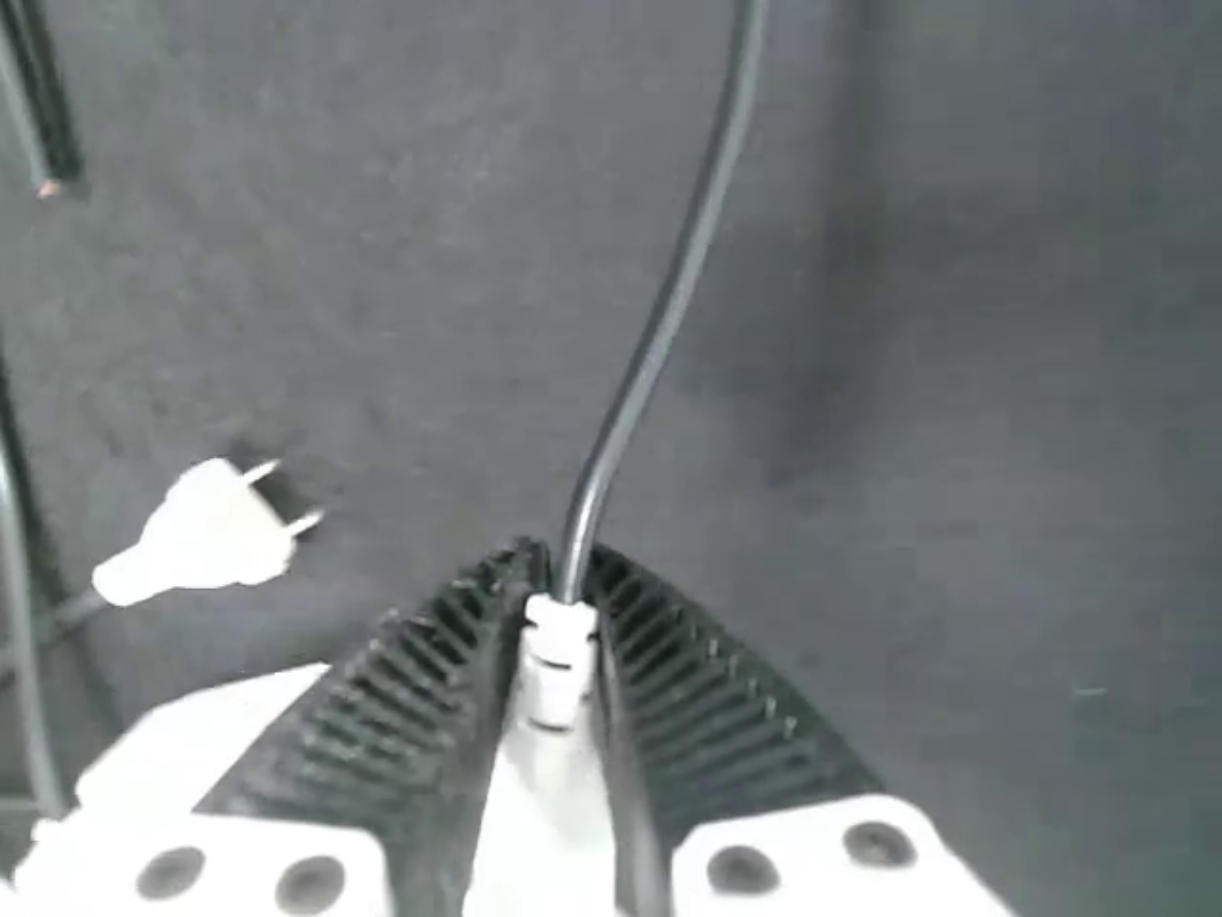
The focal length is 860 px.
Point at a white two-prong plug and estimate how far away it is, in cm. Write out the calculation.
Position in the image: (214, 535)
Edge pixels: (163, 504), (242, 583)
Span in the image = √((242 − 163)² + (583 − 504)²) = 112 px
True span ≈ 2.2 cm
Distance = focal length × true span ÷ span in the image = 860 × 2.2 ÷ 112 = 16.9 cm
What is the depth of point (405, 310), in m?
0.159
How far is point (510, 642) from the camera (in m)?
0.114
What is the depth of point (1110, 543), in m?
0.166
